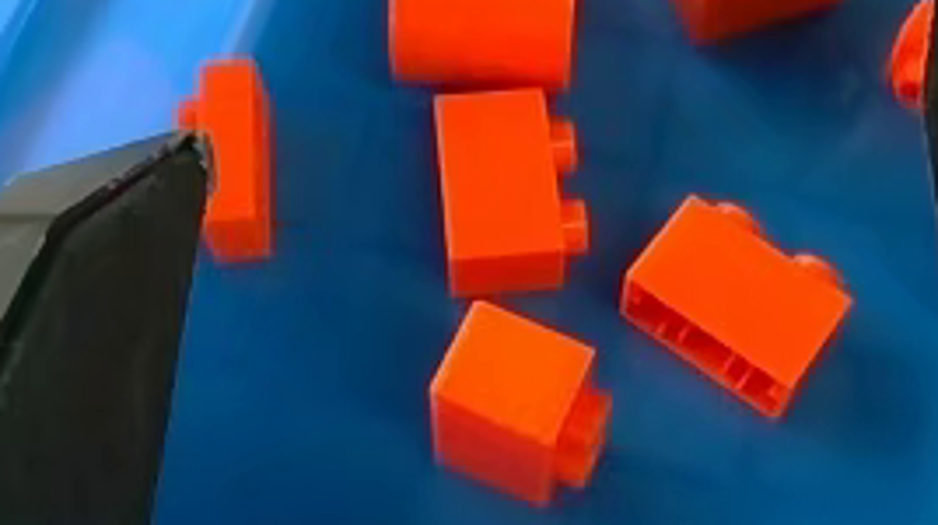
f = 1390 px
After a horizontal flip (left swapped with right), which half of the image would the orange brick located at (747,309) be in, right or left?
A. left B. right

A

Which way, left or right, should you tell someone standing behind the camera and facing the same way to turn so the orange brick located at (747,309) is straight ahead?
A. right B. left

A

